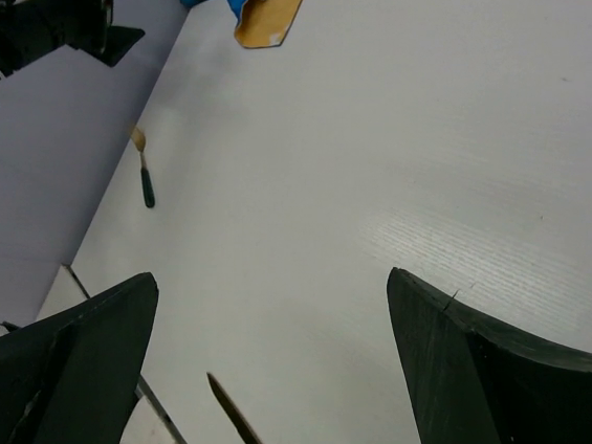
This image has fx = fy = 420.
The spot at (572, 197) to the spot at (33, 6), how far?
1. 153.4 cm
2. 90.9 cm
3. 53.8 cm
3
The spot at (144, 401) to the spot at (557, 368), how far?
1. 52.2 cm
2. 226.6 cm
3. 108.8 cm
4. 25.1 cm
1
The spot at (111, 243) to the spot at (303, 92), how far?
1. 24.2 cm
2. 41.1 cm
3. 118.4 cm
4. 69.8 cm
2
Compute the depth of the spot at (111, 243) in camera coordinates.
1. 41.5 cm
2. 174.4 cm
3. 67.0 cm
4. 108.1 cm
3
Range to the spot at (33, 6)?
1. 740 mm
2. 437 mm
2
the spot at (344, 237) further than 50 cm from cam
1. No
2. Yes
1
